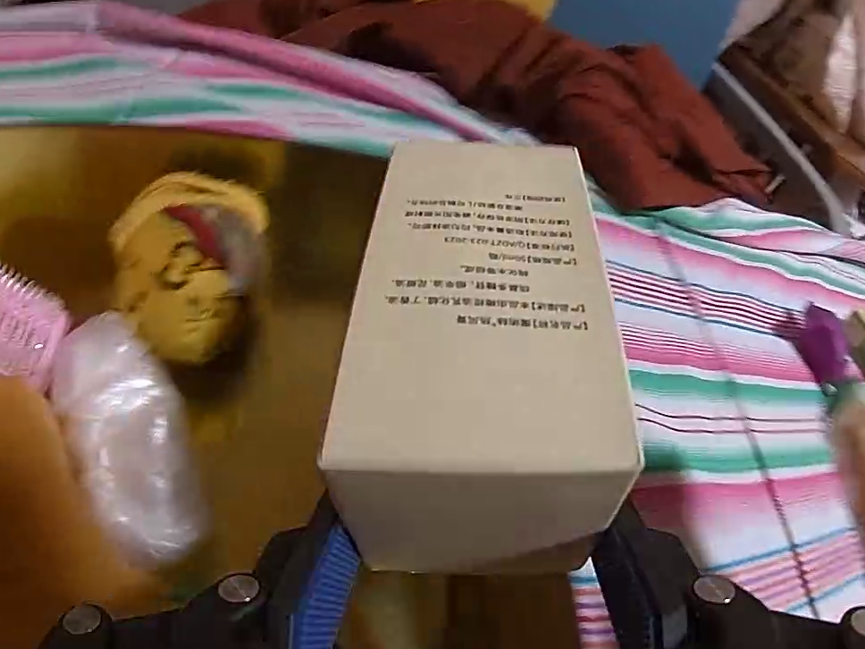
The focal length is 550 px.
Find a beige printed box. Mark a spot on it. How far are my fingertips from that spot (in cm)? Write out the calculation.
Where the fingertips would meet: pixel (472, 478), depth: about 13.1 cm
Beige printed box: pixel (478, 444), depth: about 8.0 cm
Forward = object depth - fingertip depth = 8.0 - 13.1 = -5.1 cm
Right of the fingertips: about 0.1 cm
Down from the fingertips: about -1.9 cm
Total distance = sqrt(forward^2 + right^2 + down^2) = sqrt((-5.1)^2 + 0.1^2 + (-1.9)^2) = 5.4 cm
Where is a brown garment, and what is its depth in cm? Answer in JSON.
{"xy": [652, 141], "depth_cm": 38.7}
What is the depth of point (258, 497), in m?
0.163
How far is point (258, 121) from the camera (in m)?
0.273
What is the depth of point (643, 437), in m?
0.234
